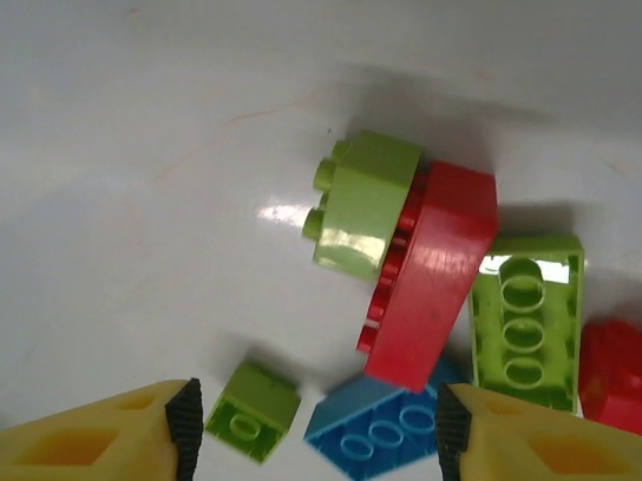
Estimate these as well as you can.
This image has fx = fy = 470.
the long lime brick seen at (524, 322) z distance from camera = 14 centimeters
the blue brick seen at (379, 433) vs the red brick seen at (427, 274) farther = The blue brick
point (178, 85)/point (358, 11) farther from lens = Point (178, 85)
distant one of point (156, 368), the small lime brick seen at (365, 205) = Point (156, 368)
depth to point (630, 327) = 14 centimeters
